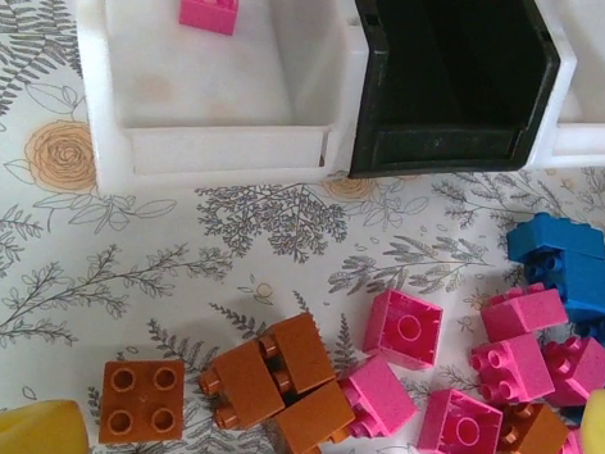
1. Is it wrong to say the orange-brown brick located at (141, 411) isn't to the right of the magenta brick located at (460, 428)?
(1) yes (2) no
2
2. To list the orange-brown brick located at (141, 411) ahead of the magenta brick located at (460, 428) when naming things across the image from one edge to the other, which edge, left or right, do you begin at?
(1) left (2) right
1
